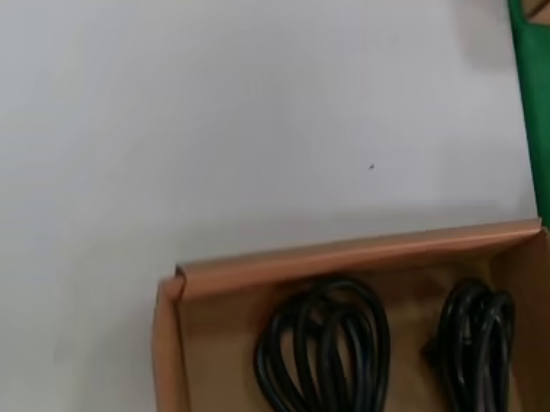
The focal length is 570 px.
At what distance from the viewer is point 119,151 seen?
0.968 feet

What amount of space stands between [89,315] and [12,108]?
107 millimetres

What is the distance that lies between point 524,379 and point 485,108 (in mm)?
165

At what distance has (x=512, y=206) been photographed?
33.0 cm

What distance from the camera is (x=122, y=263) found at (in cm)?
27.9

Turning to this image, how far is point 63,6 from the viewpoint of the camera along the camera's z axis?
1.018ft

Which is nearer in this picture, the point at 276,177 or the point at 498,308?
the point at 498,308

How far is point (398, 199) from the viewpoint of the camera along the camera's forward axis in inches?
12.50

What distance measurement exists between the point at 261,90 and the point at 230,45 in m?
0.030

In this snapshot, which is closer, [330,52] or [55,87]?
[55,87]

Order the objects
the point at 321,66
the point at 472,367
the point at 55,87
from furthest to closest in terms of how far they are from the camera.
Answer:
the point at 321,66
the point at 55,87
the point at 472,367

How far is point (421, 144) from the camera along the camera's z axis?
33.1 centimetres

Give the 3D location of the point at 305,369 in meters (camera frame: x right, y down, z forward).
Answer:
(0.014, 0.077, 0.261)

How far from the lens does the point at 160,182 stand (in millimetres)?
295

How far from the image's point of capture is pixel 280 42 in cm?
33.1

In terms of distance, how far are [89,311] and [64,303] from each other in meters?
0.011

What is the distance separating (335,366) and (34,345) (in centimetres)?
13.8

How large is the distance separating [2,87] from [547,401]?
0.312 m

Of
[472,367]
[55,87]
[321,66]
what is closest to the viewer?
[472,367]

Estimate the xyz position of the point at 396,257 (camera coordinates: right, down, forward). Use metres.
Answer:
(0.059, 0.025, 0.270)

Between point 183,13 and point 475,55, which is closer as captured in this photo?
point 183,13

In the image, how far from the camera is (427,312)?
296 mm

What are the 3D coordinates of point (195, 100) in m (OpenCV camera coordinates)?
(-0.041, -0.054, 0.311)
